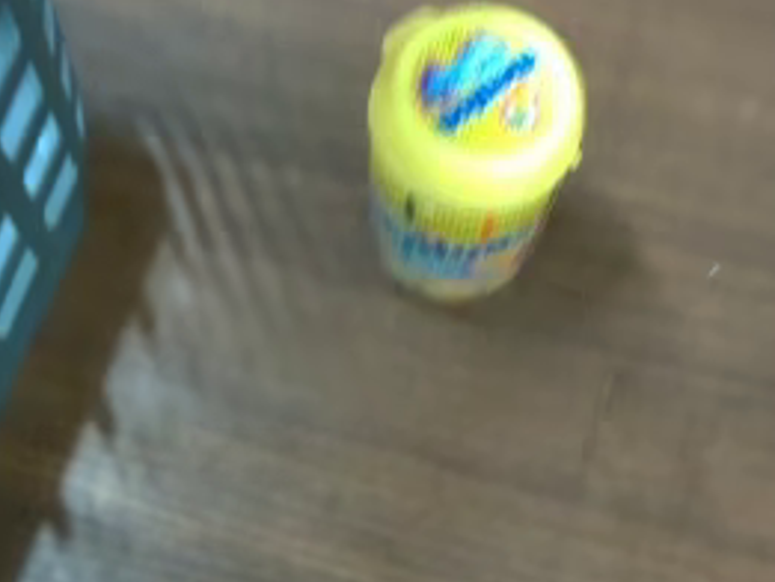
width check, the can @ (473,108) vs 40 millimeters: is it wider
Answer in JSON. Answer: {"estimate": true}
